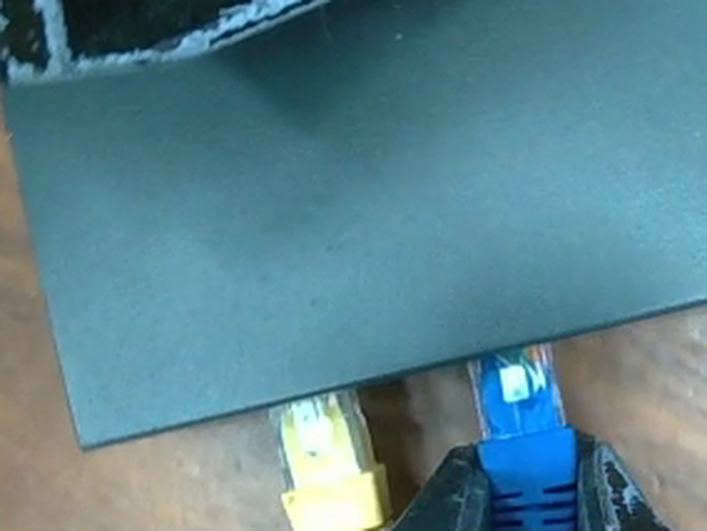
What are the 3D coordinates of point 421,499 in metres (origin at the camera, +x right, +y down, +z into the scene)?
(0.008, 0.028, 0.116)

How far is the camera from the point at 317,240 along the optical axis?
0.132 m

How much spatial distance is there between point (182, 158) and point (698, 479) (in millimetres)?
88

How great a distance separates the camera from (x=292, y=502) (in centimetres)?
14.1

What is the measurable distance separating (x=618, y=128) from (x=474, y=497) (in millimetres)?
50

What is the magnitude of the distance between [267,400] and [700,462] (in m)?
0.065

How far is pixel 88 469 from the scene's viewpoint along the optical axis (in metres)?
0.166

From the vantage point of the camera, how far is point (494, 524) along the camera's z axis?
127mm

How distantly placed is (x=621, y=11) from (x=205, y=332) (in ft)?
0.225

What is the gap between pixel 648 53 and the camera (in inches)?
4.87

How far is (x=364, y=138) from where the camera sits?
0.431ft

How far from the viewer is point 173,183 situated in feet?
0.449

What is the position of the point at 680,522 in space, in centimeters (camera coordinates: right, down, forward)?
(5.0, 3.9, 14.2)

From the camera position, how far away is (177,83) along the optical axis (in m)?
0.138

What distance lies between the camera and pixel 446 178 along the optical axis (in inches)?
5.06

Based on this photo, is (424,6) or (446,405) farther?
(446,405)

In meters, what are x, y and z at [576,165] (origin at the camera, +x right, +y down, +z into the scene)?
(0.029, -0.013, 0.125)

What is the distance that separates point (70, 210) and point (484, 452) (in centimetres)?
6.4

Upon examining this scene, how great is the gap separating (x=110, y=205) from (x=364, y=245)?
0.113 feet
